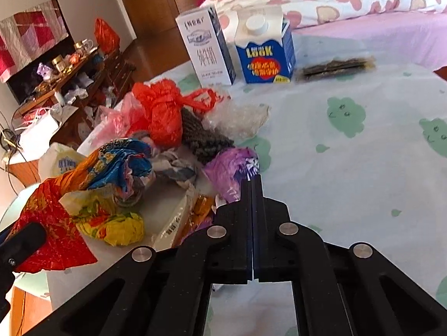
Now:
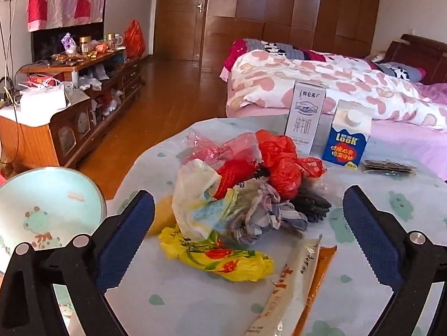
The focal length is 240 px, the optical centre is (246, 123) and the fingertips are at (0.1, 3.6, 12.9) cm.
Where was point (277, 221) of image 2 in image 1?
[146, 177]
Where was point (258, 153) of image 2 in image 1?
[142, 108]
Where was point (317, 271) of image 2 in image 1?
[183, 229]
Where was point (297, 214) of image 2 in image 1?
[168, 164]
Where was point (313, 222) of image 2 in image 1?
[210, 164]
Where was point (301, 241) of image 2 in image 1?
[183, 193]
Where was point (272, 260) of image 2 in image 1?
[143, 220]
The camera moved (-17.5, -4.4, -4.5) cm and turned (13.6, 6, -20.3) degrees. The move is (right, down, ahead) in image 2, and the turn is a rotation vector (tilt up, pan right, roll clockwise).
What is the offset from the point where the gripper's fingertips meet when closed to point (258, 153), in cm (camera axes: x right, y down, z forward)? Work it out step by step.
In image 1: (142, 108)
Lens distortion: small
Corrected for the turn = (142, 108) rotated by (-13.6, -6, 20.3) degrees = (114, 123)
Disparity in x = 114 - 258 = -144 px
Pixels from centre = 114 - 246 = -132 px
Depth = (focal length * move right - pixels from centre * move ahead) / disparity = (240 * (-17.5) - (-132) * (-4.5)) / (-144) = (-4200 - 594) / (-144) = -4794 / (-144) = 33.3 cm
Right of the camera = (x - centre x) * depth / focal length = (258 - 246) * 33.3 / 240 = 1.7 cm
Down from the camera = (y - centre y) * depth / focal length = (153 - 123) * 33.3 / 240 = 4.2 cm
From the fingertips = (right, down, depth) - fingertips = (1.7, 4.2, 33.3) - (0.1, 3.6, 12.9) = (1.6, 0.6, 20.4) cm
Between the fingers? no
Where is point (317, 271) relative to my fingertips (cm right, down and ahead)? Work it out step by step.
In image 1: (183, 229)
Lens distortion: too large to triangulate
Depth by eye: about 19.7 cm
Right of the camera: about 7.0 cm
Down from the camera: about 14.5 cm
From the fingertips = (right, down, depth) - fingertips = (7.0, 14.5, 19.7) - (0.1, 3.6, 12.9) = (6.9, 10.9, 6.8) cm
Between the fingers? no
